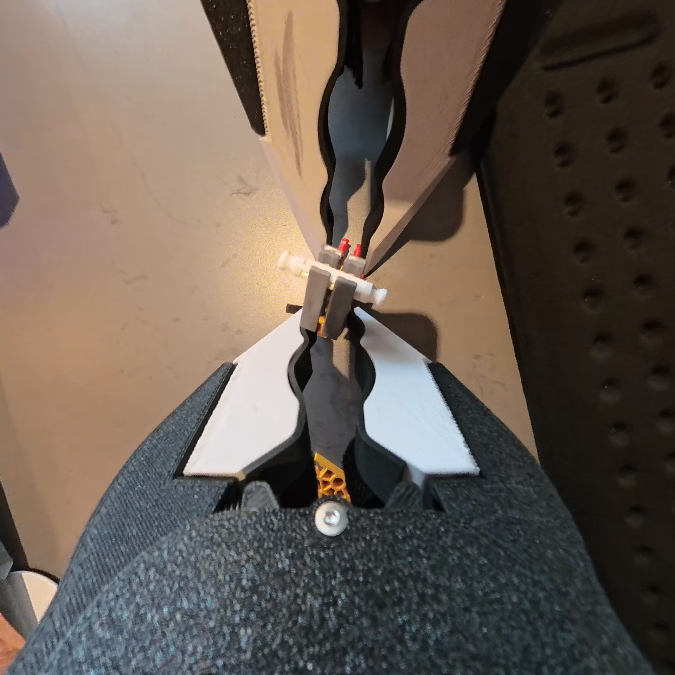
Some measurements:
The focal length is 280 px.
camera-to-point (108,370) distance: 162mm
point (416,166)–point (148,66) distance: 154mm
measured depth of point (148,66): 145mm
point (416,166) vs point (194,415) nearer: Point (194,415)
